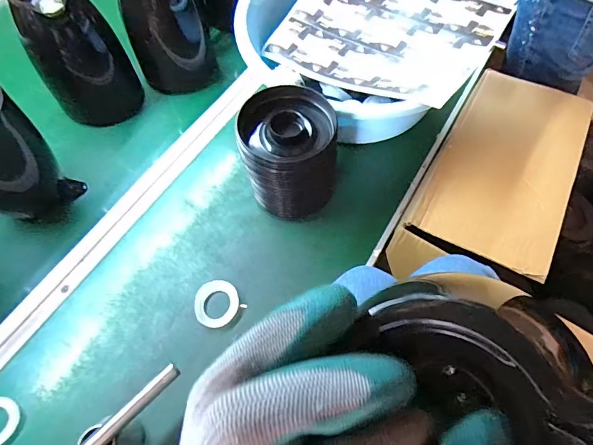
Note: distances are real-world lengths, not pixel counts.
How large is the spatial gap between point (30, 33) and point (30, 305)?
0.365m

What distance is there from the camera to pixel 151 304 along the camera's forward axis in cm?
56.7

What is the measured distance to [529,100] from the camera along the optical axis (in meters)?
0.675

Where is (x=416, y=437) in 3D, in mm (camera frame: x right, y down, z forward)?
(34, 60, 110)

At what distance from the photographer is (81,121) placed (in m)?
0.689

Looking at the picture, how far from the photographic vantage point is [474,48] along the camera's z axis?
59.2 cm

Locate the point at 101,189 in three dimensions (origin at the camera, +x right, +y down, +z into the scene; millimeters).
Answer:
(-301, -51, 671)

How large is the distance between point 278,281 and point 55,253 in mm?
325

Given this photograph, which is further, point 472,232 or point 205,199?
point 205,199

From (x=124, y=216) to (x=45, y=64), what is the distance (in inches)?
9.55

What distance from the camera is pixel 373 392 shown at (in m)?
0.105

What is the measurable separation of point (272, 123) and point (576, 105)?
552mm

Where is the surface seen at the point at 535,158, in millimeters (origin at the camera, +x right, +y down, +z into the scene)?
(387, -103, 620)

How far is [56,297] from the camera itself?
574mm

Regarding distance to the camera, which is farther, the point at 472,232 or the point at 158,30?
the point at 158,30

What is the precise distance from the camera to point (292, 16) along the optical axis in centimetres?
70.5

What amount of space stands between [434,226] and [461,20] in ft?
1.101

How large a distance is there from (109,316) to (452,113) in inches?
24.87

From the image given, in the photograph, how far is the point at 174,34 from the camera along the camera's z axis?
0.669 meters

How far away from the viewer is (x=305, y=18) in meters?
0.699

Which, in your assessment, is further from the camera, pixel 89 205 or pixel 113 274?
pixel 89 205
